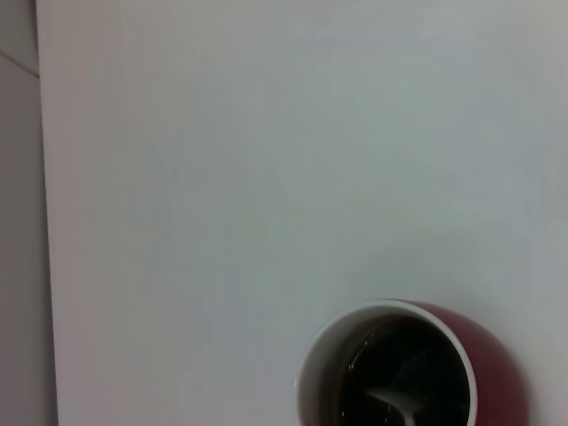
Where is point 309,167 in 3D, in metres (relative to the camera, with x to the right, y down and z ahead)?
(0.017, -0.029, 0.423)

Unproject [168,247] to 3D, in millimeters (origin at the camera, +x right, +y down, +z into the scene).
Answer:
(-82, 24, 463)

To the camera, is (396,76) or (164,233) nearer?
(396,76)

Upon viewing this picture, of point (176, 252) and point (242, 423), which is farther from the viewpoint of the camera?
point (176, 252)

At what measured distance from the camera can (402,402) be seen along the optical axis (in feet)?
1.068

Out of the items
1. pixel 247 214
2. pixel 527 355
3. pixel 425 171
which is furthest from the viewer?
pixel 247 214

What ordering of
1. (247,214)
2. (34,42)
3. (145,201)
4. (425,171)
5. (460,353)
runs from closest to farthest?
(460,353), (425,171), (247,214), (145,201), (34,42)

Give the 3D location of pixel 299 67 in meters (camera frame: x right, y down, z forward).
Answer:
(0.010, -0.101, 0.455)

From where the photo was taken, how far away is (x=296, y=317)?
39.3cm

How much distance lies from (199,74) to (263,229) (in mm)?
148

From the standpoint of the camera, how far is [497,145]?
0.364 metres

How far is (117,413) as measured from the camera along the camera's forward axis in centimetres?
43.9

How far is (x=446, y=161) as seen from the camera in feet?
1.235

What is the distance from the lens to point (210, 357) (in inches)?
16.35

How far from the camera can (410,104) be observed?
1.314 ft

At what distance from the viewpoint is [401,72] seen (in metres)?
0.412

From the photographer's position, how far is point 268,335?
15.71 inches

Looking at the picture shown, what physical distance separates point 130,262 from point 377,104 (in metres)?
0.210

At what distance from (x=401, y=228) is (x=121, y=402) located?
222mm

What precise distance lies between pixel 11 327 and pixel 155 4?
0.932 ft

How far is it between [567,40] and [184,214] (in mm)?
266

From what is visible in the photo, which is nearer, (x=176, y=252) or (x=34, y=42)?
(x=176, y=252)

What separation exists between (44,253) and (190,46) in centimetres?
20.1
